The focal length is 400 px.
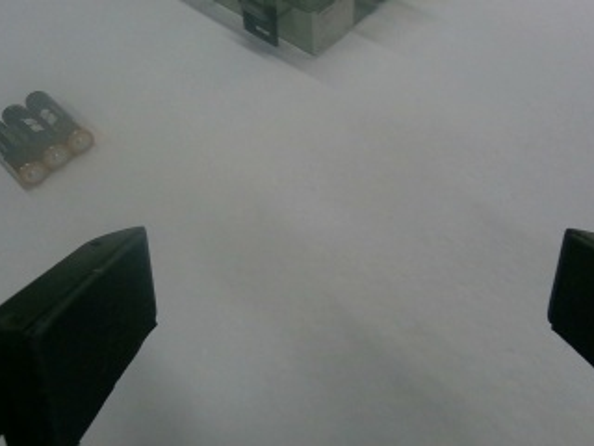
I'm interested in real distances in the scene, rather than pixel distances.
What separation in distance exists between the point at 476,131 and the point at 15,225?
0.24 metres

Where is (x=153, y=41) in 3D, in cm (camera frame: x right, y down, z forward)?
(-9.4, -11.9, 26.7)

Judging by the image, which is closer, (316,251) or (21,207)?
(316,251)

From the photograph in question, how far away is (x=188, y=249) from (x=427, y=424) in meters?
0.13

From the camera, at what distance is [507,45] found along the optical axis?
23.3cm

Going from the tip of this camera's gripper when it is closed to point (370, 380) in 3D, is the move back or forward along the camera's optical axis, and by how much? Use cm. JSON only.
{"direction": "forward", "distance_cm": 4.4}

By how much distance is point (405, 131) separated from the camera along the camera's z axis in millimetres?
212

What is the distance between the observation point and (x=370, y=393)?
0.15m

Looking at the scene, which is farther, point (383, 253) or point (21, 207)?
point (21, 207)

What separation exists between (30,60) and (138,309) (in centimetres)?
26.5

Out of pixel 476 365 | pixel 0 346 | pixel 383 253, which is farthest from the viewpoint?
pixel 383 253

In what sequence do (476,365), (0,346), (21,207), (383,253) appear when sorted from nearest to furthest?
(0,346)
(476,365)
(383,253)
(21,207)

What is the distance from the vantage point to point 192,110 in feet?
0.77

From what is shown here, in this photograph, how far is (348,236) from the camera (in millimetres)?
187

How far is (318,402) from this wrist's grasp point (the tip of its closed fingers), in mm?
76

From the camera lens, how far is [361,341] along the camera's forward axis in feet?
0.54

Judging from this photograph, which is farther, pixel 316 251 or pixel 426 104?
pixel 426 104

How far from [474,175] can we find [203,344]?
0.488 ft

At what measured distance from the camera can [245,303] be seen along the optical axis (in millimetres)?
177

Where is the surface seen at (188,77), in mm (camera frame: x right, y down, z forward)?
(-66, -89, 248)

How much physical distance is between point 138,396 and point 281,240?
0.286 feet

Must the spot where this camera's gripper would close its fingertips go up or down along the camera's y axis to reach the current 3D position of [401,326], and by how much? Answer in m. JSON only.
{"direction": "down", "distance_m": 0.036}

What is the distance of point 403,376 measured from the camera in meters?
0.16

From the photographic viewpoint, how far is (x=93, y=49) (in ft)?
0.88

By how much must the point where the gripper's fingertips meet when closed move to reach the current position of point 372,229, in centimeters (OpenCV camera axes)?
(2.2, -0.3, 7.6)

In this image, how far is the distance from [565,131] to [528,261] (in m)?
0.08

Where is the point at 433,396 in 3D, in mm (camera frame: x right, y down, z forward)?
(52, 66, 151)
